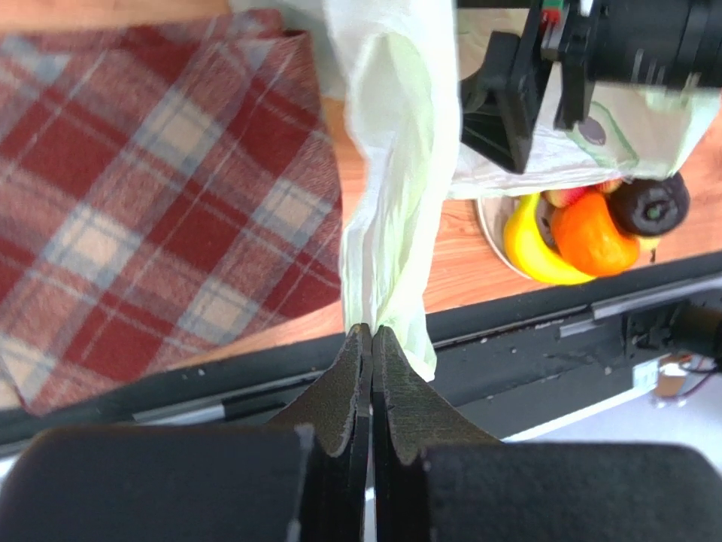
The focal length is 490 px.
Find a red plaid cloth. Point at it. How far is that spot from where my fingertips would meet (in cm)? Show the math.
Where the fingertips would meet: at (372, 338), depth ~ 14.9 cm
Red plaid cloth: at (116, 194), depth ~ 31.1 cm
Forward = object depth - fingertip depth = 31.1 - 14.9 = 16.2 cm
Right of the fingertips ~ -16.5 cm
Down from the fingertips ~ -7.1 cm
Distance = sqrt(forward**2 + right**2 + down**2) = sqrt(16.2**2 + (-16.5)**2 + (-7.1)**2) = 24.2 cm
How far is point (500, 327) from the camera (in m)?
0.514
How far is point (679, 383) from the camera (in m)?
0.649
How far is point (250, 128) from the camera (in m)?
0.320
